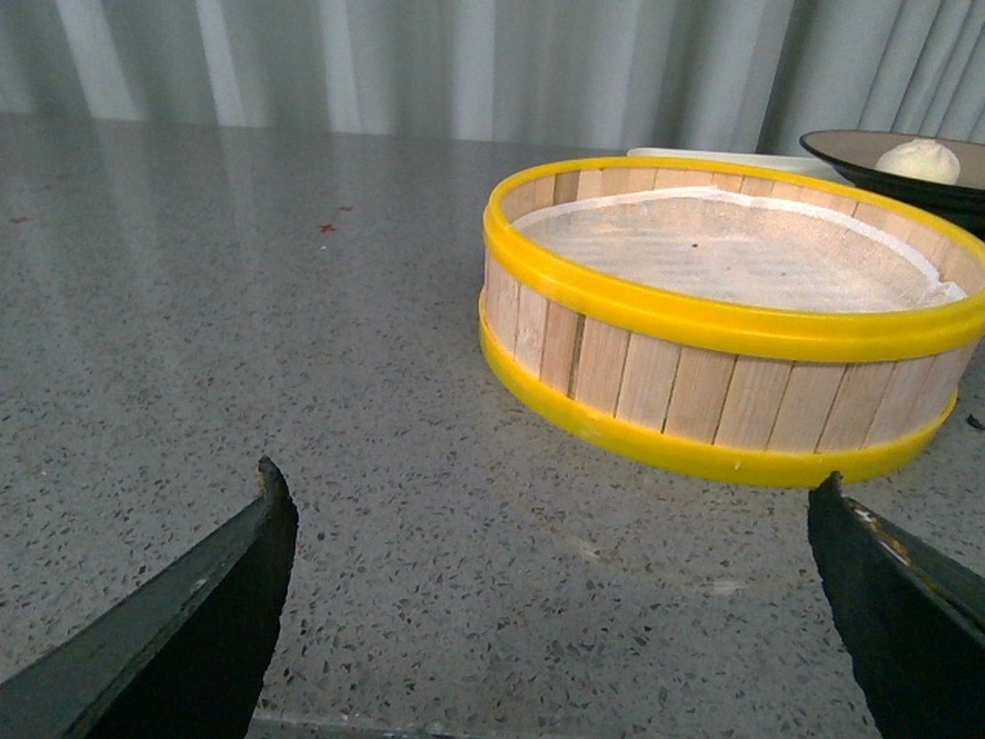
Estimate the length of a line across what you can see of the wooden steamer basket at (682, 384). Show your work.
Actual size ≈ 18.1 cm
Edges: (485, 284), (968, 359)
Apparent size = √((968 - 485)² + (359 - 284)²) = 489 px
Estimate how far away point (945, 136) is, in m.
0.697
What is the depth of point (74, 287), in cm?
33.9
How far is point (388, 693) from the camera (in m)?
0.149
